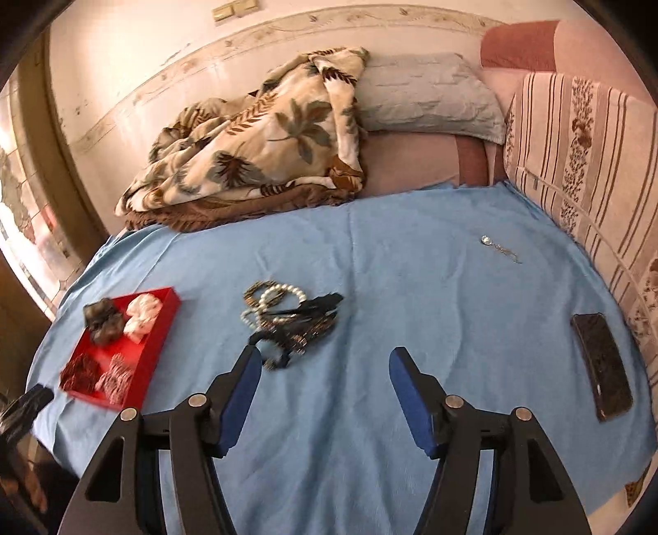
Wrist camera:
Estimate depth: the point at (215, 333). Spell it out.
Thirty-four centimetres
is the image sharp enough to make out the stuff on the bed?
Yes, the items on the bed are reasonably clear and well lit, with dark vignetting at the corners.
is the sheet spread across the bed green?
No, it's blue
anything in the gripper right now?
Nothing, the jaws are empty
ok so the red tray at (165, 325) and the point at (151, 278), which one is further away from the camera in this shot
The point at (151, 278)
